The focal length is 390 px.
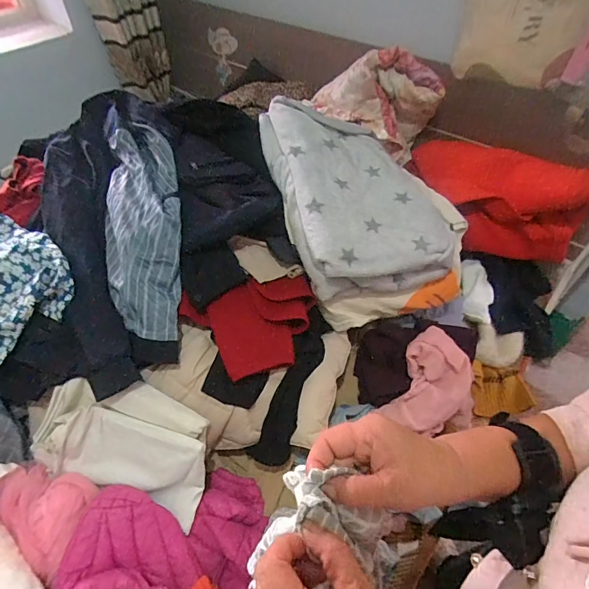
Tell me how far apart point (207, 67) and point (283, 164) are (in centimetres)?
97.4

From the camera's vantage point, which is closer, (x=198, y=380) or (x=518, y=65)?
(x=198, y=380)

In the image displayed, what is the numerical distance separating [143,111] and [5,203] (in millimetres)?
376

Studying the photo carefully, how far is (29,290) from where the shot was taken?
0.725 meters

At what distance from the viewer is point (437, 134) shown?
110.0cm

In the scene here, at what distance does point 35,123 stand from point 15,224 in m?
1.083

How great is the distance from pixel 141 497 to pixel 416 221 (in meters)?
0.739

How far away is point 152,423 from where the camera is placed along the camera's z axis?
2.318 ft

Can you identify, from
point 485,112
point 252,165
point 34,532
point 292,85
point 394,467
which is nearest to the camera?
point 394,467

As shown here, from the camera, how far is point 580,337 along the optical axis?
4.971 ft

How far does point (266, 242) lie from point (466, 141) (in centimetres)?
65.6

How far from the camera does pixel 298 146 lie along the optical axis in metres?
0.839

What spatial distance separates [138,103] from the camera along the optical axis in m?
0.937

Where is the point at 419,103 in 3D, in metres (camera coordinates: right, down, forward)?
(0.329, -0.501, 1.026)

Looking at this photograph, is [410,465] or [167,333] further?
[167,333]

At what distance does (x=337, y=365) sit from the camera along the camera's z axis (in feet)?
2.639

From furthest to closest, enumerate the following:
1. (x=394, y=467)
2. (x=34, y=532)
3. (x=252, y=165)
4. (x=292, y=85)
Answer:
(x=292, y=85), (x=252, y=165), (x=34, y=532), (x=394, y=467)

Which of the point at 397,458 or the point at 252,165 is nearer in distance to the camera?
the point at 397,458

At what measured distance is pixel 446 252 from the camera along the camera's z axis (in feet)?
2.601

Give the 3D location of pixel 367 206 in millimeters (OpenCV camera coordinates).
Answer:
(149, -180, 799)

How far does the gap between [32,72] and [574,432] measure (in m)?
2.034

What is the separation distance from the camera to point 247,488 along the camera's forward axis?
2.581ft

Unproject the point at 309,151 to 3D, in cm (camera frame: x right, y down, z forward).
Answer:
(3.2, -31.0, 84.5)
